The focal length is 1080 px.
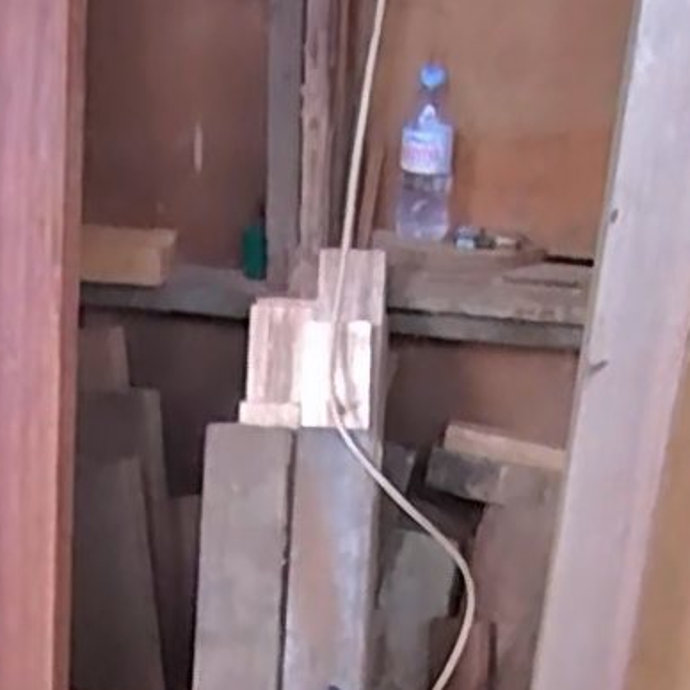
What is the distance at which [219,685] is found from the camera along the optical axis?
1356mm

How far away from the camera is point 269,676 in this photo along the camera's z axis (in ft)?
4.409

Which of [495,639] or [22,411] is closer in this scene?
[22,411]

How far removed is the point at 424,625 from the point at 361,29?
83.5 centimetres

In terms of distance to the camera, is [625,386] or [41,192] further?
[41,192]

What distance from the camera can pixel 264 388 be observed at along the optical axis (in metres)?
1.461

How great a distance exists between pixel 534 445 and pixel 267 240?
480 millimetres

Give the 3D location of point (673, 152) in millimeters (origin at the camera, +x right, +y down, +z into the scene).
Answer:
(315, -184, 1065)

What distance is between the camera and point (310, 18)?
1416 millimetres

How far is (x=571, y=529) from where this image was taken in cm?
120.9

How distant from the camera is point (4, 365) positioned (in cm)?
127.5

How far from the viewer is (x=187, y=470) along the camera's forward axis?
63.86 inches

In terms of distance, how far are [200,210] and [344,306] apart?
307 millimetres

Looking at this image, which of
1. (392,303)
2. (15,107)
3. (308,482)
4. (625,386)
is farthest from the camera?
(392,303)

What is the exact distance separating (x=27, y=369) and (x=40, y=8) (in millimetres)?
404

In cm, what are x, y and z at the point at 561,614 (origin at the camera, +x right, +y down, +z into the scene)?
(25.3, 31.5, 124.3)

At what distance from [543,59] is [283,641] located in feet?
2.718

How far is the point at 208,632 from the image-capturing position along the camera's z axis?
1.368m

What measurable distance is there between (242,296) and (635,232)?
27.04 inches

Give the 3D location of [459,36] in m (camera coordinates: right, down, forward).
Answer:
(0.159, -0.427, 1.553)

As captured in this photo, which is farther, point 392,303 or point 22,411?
point 392,303

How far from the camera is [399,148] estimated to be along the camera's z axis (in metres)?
1.501

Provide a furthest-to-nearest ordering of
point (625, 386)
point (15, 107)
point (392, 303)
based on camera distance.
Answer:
1. point (392, 303)
2. point (15, 107)
3. point (625, 386)
